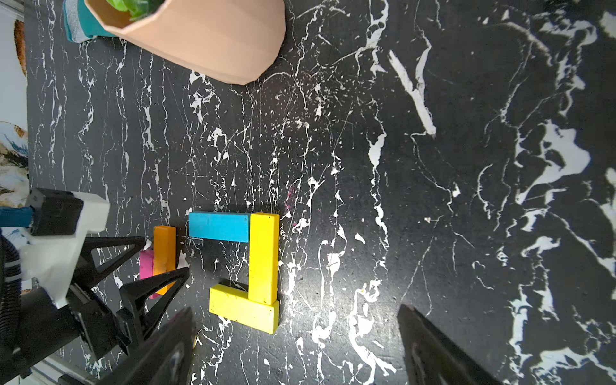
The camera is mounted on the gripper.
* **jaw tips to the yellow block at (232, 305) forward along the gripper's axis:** 108 mm
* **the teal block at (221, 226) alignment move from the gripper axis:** 93 mm left, 57 mm down
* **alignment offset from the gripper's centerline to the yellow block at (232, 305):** 80 mm left, 132 mm down
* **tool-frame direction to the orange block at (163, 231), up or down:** down
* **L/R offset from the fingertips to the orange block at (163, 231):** 186 mm left
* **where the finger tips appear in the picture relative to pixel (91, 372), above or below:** above
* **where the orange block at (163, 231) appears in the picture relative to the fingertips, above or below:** above
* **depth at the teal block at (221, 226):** 254 mm
